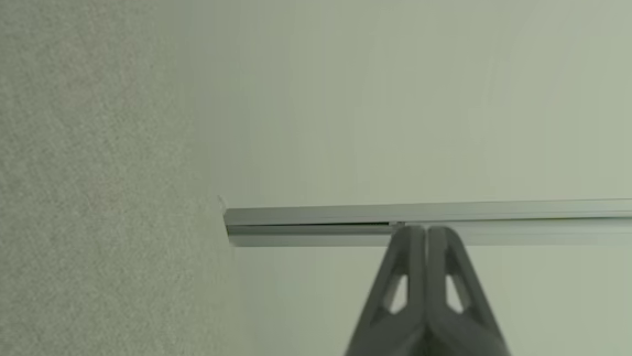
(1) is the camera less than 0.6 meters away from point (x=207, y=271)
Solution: Yep
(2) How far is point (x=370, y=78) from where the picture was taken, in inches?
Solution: Close to 26.3 inches.
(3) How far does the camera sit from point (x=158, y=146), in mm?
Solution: 328 millimeters, roughly.
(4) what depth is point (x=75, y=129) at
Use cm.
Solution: It's 25.9 centimeters away.
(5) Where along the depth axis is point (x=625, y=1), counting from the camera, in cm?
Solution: The depth is 56.9 centimeters.
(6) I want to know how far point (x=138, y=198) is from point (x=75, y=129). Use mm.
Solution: approx 54 millimeters
